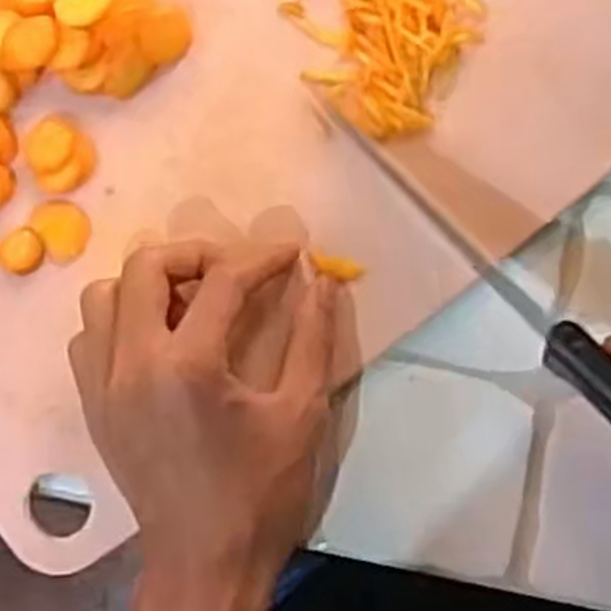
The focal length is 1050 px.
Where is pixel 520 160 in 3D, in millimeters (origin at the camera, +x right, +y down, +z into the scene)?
(86, -58, 426)

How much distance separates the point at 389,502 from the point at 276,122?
0.16 meters

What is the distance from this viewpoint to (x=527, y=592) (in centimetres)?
42.4

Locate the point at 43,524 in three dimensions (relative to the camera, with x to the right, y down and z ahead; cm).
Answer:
(-11.0, 9.2, 43.8)

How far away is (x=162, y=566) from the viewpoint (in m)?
0.38

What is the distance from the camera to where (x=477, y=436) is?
0.43m

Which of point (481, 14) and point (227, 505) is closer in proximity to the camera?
point (227, 505)

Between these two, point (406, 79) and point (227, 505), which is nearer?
point (227, 505)

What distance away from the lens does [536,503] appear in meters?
0.42

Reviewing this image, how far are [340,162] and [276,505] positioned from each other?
0.14 meters

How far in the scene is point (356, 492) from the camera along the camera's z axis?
431mm

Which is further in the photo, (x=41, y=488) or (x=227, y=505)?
(x=41, y=488)

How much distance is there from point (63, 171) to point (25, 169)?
18 mm

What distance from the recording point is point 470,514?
42.7 centimetres

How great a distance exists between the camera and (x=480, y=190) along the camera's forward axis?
42.8 centimetres

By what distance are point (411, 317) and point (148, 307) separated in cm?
10.8

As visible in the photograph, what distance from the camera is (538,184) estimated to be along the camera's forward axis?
0.42m

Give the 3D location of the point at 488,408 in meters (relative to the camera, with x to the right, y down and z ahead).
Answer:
(0.073, 0.041, 0.428)

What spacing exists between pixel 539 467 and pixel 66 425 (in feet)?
0.64

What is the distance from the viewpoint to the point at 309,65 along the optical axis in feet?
1.42

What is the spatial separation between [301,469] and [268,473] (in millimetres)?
15
